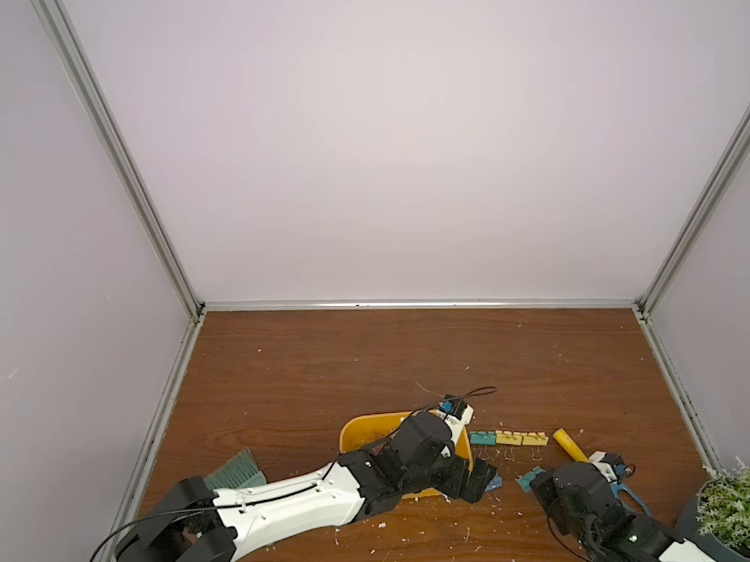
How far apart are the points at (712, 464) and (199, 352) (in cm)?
118.1
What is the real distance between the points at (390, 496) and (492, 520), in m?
0.35
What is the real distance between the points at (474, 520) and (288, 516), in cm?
47.7
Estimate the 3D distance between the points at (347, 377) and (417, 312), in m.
0.27
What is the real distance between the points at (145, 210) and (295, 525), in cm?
82.4
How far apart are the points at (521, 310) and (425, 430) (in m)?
0.71
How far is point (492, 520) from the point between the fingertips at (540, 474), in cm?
12.4
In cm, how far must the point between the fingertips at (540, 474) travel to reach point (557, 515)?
12.7
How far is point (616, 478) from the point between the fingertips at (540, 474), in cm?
13.2
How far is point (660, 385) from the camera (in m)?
1.09
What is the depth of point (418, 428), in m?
0.63
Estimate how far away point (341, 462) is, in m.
0.61
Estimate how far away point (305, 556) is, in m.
0.84
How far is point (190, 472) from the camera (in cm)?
94.5
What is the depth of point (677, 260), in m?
1.13
